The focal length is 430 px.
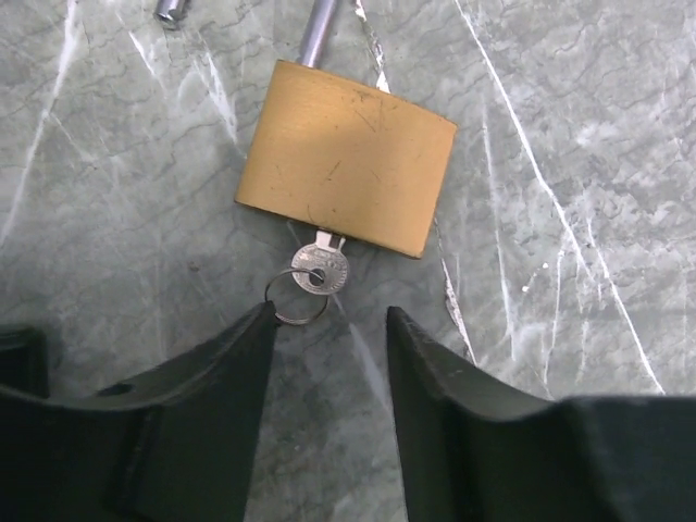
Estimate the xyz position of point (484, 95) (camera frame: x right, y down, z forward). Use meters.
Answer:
(0.054, -0.066, 0.167)

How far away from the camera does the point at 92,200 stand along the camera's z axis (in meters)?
0.14

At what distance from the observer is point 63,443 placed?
0.150 feet

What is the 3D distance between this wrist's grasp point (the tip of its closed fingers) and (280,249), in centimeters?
3.0

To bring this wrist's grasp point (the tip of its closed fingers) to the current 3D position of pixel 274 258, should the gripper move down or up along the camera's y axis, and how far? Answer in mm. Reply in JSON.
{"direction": "up", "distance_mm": 20}

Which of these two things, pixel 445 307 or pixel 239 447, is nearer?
pixel 239 447

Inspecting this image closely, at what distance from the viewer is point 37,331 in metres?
0.13

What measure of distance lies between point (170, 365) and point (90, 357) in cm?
7.5

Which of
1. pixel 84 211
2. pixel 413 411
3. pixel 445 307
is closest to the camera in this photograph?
pixel 413 411

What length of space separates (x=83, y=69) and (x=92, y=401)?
0.412ft

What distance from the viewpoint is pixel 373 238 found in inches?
5.69

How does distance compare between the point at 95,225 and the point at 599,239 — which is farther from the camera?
the point at 599,239

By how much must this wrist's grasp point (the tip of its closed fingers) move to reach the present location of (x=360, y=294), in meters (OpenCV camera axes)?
(0.011, -0.006, 0.011)

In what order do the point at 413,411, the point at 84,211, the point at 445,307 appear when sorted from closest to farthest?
the point at 413,411
the point at 84,211
the point at 445,307

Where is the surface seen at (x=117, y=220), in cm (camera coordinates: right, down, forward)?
(-7.9, -1.5, 14.5)

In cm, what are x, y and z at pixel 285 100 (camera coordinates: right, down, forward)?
(-2.0, -5.3, 13.7)

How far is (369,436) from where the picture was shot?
0.534 feet

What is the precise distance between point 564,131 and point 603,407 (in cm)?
17.0

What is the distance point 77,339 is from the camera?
0.14m

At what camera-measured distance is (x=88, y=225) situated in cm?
14.4

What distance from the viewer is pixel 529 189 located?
171mm

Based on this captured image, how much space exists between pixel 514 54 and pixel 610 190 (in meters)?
0.07

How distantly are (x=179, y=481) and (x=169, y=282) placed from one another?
0.09 m

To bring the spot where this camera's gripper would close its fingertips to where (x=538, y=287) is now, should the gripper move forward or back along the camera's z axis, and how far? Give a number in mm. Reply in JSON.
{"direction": "forward", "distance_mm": 24}

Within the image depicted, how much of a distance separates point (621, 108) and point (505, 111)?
0.177 feet

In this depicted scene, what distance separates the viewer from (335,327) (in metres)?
0.16

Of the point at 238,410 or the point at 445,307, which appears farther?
the point at 445,307
